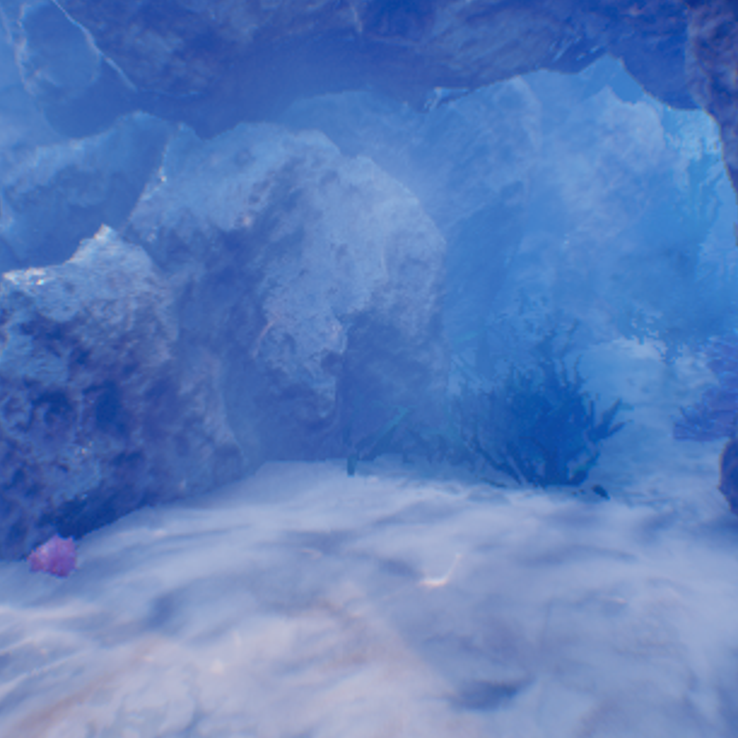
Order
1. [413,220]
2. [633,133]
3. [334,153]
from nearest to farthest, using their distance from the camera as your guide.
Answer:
[334,153], [413,220], [633,133]

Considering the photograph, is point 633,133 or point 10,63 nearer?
point 10,63

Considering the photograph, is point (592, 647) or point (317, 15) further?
point (317, 15)

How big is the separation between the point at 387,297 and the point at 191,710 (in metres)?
5.71

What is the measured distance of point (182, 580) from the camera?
5801 mm

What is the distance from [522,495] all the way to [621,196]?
29.8 ft

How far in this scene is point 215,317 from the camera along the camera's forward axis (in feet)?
27.8

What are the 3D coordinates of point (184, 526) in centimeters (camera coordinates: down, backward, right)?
(137, -693, -164)

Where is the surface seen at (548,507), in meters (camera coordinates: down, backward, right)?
(1.24, -7.27, 1.64)

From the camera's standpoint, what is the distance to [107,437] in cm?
720

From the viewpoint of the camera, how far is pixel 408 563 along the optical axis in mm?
5920

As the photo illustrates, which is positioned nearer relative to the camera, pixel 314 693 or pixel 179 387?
pixel 314 693

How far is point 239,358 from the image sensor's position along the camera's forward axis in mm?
8742

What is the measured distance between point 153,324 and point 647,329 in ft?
31.8

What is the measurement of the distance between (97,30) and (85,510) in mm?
4705

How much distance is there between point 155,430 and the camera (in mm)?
7766

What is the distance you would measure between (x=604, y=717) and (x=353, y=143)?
7.66 metres

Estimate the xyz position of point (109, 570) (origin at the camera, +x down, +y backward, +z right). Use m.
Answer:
(1.54, -6.12, -2.02)

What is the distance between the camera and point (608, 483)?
8.45 meters

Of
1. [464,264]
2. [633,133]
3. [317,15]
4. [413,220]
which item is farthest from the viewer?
[633,133]

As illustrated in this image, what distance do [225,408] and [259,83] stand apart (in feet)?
11.9

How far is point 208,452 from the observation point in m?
8.06

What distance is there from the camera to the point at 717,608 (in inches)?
218
